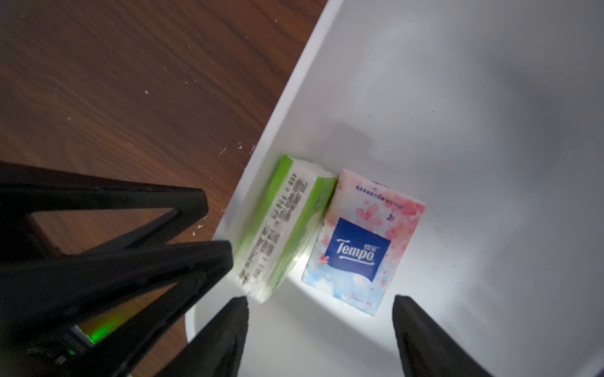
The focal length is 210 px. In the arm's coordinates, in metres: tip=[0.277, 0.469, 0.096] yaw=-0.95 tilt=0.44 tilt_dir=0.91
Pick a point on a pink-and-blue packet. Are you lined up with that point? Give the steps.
Pink-and-blue packet: at (372, 217)
Spot straight below the gripper: (324, 270)
Offset right in the picture ~ 0.029 m
Offset up in the picture ~ 0.033 m
Picture right, in the arm's axes = (cos(yaw), sin(yaw)) = (cos(-0.95), sin(-0.95)) = (0.582, -0.813)
Picture up, in the arm's axes = (-sin(yaw), cos(yaw)) = (0.813, 0.582)
Move = offset right * picture right + offset up * picture up = 0.029 * (0.582, -0.813) + 0.033 * (0.813, 0.582) = (0.044, -0.004) m
Target = tip + move = (0.277, 0.469) + (0.044, -0.004) = (0.321, 0.465) m
Length of the move = sqrt(0.044**2 + (-0.004)**2) = 0.044 m
Lined up (within 0.02 m)? 0.044 >= 0.02, so no
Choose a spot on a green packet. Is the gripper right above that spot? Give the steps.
Green packet: at (288, 215)
Spot straight below the gripper: (324, 270)
Offset right in the picture ~ -0.019 m
Offset up in the picture ~ 0.037 m
Picture right, in the arm's axes = (cos(yaw), sin(yaw)) = (cos(-0.95), sin(-0.95)) = (0.582, -0.813)
Picture up, in the arm's axes = (-sin(yaw), cos(yaw)) = (0.813, 0.582)
Move = offset right * picture right + offset up * picture up = -0.019 * (0.582, -0.813) + 0.037 * (0.813, 0.582) = (0.019, 0.037) m
Target = tip + move = (0.277, 0.469) + (0.019, 0.037) = (0.296, 0.506) m
Length of the move = sqrt(0.019**2 + 0.037**2) = 0.042 m
Lined up (within 0.02 m)? 0.042 >= 0.02, so no
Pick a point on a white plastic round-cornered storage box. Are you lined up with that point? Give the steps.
White plastic round-cornered storage box: at (447, 97)
Spot straight below the gripper: (324, 270)
Offset right in the picture ~ 0.078 m
Offset up in the picture ~ 0.106 m
Picture right, in the arm's axes = (cos(yaw), sin(yaw)) = (cos(-0.95), sin(-0.95)) = (0.582, -0.813)
Picture up, in the arm's axes = (-sin(yaw), cos(yaw)) = (0.813, 0.582)
Move = offset right * picture right + offset up * picture up = 0.078 * (0.582, -0.813) + 0.106 * (0.813, 0.582) = (0.132, -0.002) m
Target = tip + move = (0.277, 0.469) + (0.132, -0.002) = (0.409, 0.467) m
Length of the move = sqrt(0.132**2 + (-0.002)**2) = 0.132 m
Lined up (within 0.02 m)? 0.132 >= 0.02, so no
